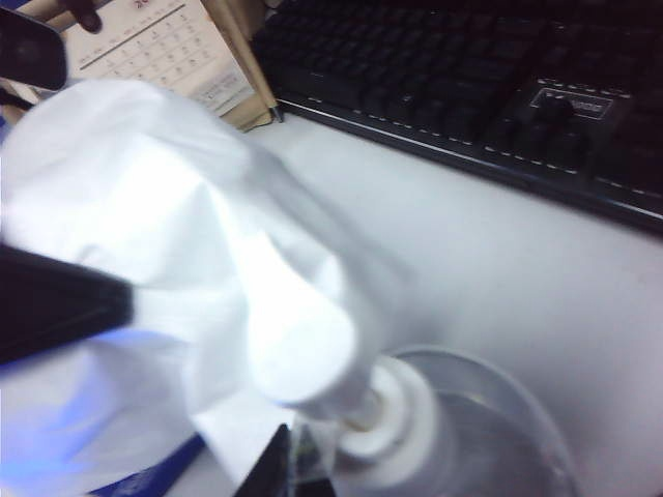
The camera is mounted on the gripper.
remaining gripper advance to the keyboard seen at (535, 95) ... 22.6 cm
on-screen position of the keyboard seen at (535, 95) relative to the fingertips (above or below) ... above
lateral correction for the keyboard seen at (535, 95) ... 12.1 cm to the right
